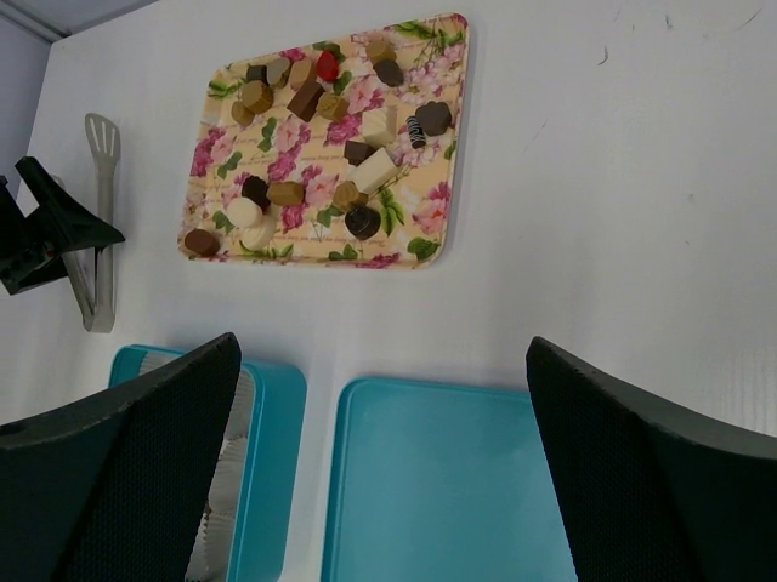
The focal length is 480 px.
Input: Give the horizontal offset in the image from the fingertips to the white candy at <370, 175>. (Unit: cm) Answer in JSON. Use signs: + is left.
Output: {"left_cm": 1.4}
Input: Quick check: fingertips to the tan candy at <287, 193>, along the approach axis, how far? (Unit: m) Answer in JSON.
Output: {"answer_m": 0.253}
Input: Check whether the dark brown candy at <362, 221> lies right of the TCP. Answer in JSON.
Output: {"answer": false}
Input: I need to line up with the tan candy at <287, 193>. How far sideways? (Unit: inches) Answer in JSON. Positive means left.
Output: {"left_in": 3.5}
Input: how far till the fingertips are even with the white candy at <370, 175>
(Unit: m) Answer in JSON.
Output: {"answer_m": 0.234}
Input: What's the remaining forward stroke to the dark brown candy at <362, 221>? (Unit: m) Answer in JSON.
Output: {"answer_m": 0.205}
